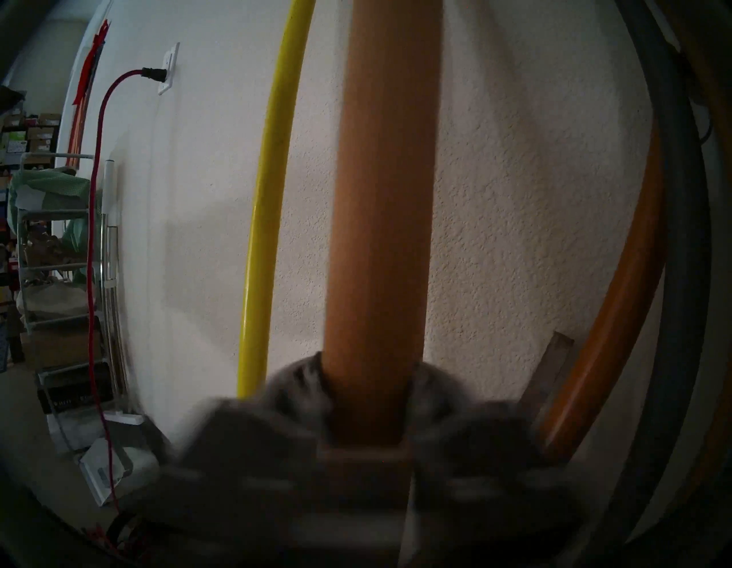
the thick plain wooden stick seen at (380, 217) distance from lens	8.8 cm
point-to-point distance the thick plain wooden stick seen at (380, 217)–pixel (235, 418)	7.4 cm
depth at pixel (313, 391)	9.2 cm
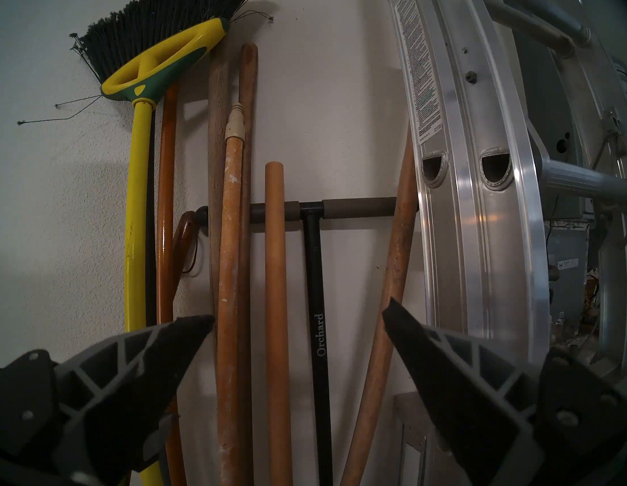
pixel (495, 322) distance from lens	24.9 cm
point-to-point distance the shorter stick seen at (274, 166)–pixel (333, 171)	12.5 cm
depth at pixel (333, 171)	52.6 cm
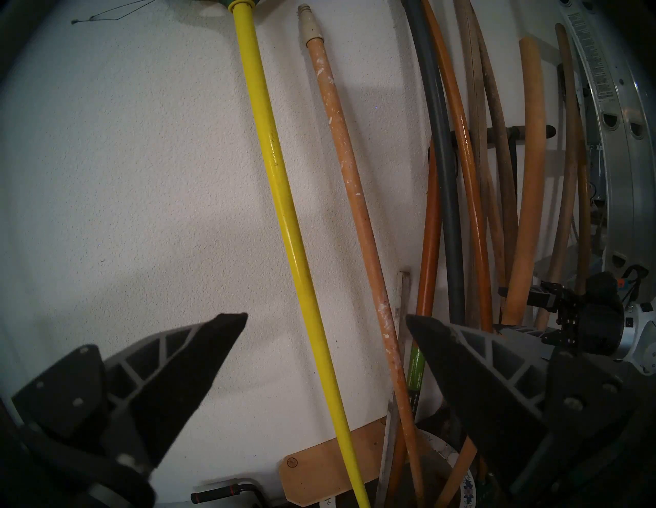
the broom handle seen at (284, 199) distance from lens	28.6 cm
point-to-point distance pixel (272, 140)–the broom handle seen at (284, 199)	6.9 cm
depth at pixel (270, 336)	46.3 cm
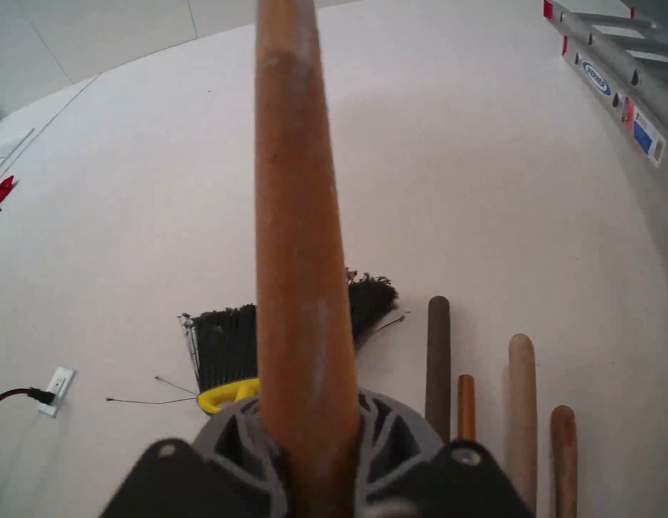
pixel (576, 162) distance from lens	72.1 cm
point-to-point distance the silver aluminium ladder seen at (597, 77)–pixel (626, 364)	69.5 cm
depth at the silver aluminium ladder seen at (597, 77)	75.6 cm
